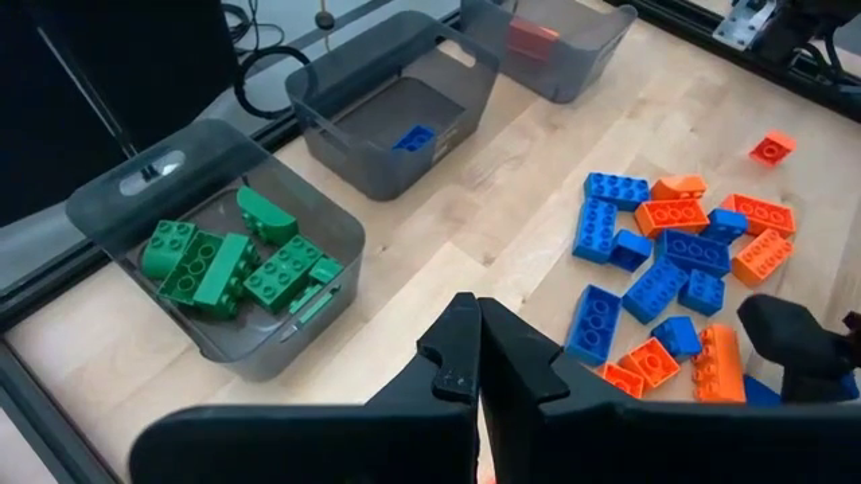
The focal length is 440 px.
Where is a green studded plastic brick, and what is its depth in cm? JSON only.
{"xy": [175, 233], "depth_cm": 37.6}
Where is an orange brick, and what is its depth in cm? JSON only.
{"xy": [719, 383], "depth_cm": 35.0}
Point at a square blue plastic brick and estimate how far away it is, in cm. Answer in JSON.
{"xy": [599, 304], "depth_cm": 38.4}
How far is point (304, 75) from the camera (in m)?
0.425
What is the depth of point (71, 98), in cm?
113.6
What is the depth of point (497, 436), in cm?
8.2
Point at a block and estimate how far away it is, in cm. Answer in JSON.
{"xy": [760, 257], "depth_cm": 42.9}
